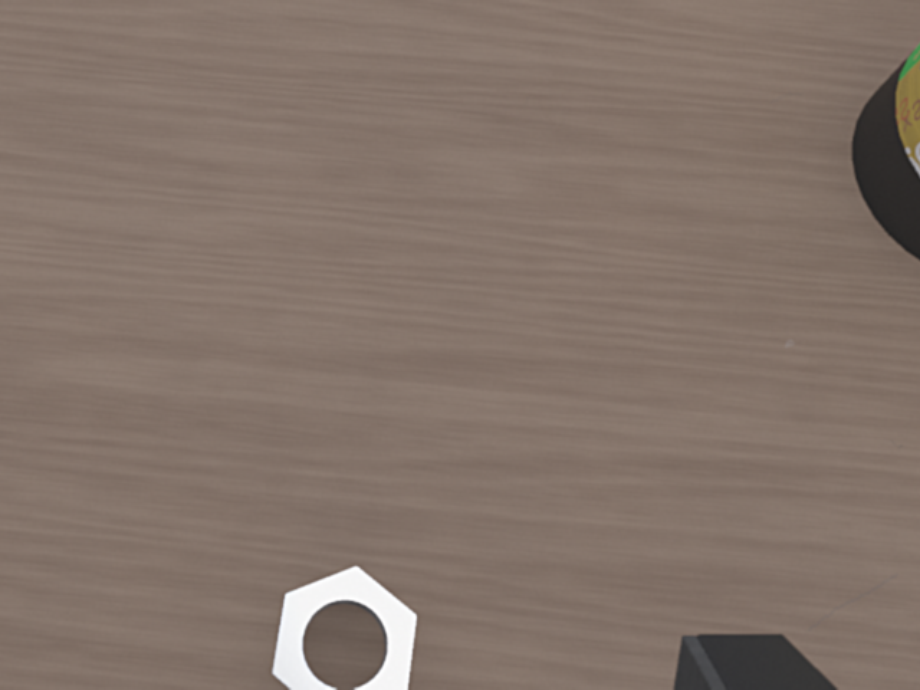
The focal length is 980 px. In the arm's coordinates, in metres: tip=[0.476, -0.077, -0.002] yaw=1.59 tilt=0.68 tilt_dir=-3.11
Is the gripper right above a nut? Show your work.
Nut: at (360, 597)
Spot straight below the gripper: (253, 677)
Offset right in the image ~ 0.016 m
Offset up in the image ~ 0.012 m
Image right, in the arm's axes = (cos(yaw), sin(yaw)) = (cos(1.59), sin(1.59)) = (-0.019, 1.000)
Image up, in the arm's axes = (-sin(yaw), cos(yaw)) = (-1.000, -0.019)
Move = offset right * image right + offset up * image up = 0.016 * (-0.019, 1.000) + 0.012 * (-1.000, -0.019) = (-0.012, 0.016) m
Target = tip + move = (0.476, -0.077) + (-0.012, 0.016) = (0.464, -0.061) m
Length of the move = sqrt((-0.012)**2 + 0.016**2) = 0.02000 m
Lined up (within 0.02 m)? 0.02000 >= 0.02, so no
